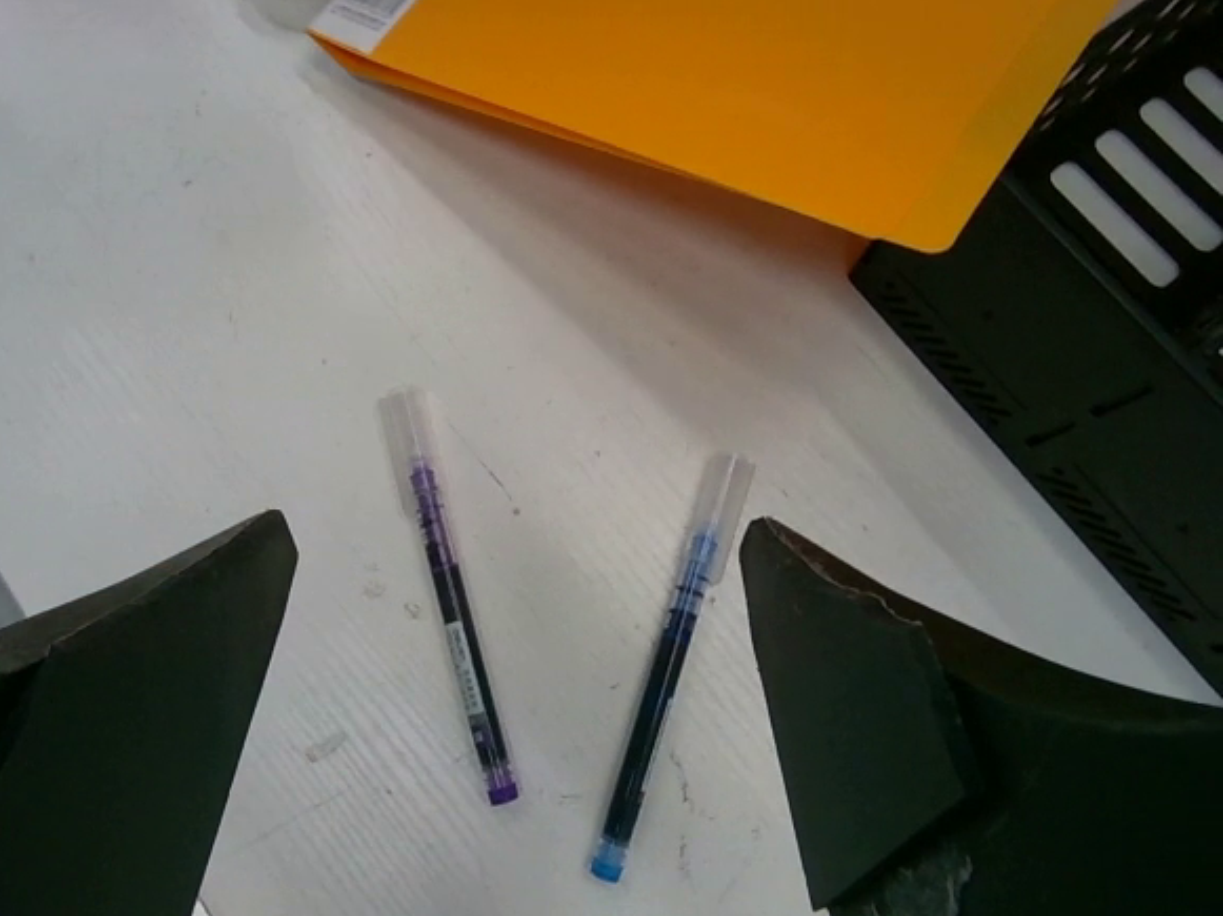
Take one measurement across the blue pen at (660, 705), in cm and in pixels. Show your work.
Physical span ≈ 14.2 cm
Opposite edges: (610, 881), (733, 456)
Span in the image = √((733 − 610)² + (881 − 456)²) = 442 px
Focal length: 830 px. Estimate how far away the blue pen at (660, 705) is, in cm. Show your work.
Depth = focal length × physical span ÷ span in the image = 830 × 14.2 ÷ 442 = 26.7 cm
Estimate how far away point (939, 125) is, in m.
0.220
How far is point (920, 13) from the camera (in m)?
0.239
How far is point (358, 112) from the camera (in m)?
0.328
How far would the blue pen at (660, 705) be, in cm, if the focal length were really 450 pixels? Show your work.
Depth = focal length × physical span ÷ span in the image = 450 × 14.2 ÷ 442 = 14.5 cm
